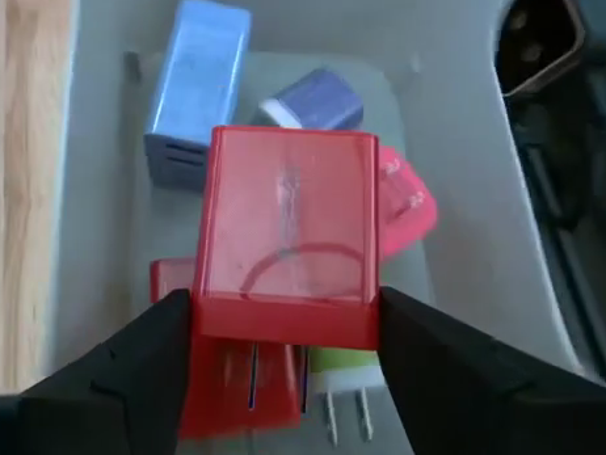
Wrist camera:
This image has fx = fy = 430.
Planning a pinch grasp on the red translucent plastic block seen at (287, 255): how wide is it?
A) 2.8 cm
B) 4.2 cm
Answer:
B)
What's the z-distance of the red translucent plastic block seen at (287, 255) from the camera?
A) 10.0 cm
B) 4.9 cm
Answer:
A)
